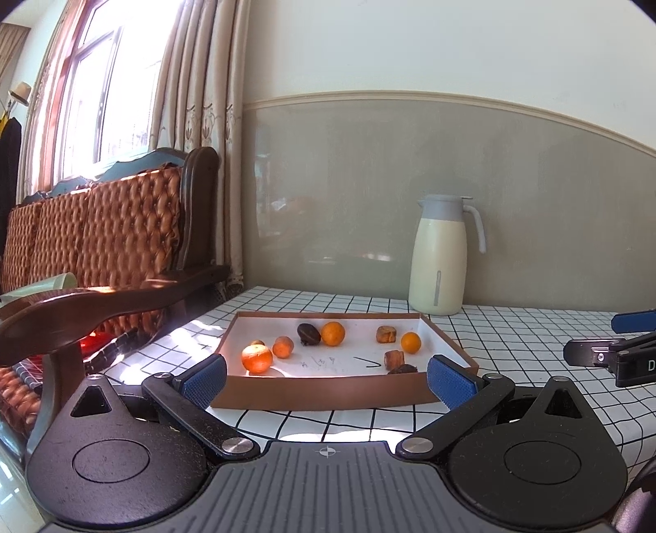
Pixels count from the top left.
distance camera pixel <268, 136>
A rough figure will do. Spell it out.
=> Eighty-one centimetres
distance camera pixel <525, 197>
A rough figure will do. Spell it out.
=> Sixty-eight centimetres
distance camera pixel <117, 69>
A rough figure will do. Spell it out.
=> One hundred one centimetres
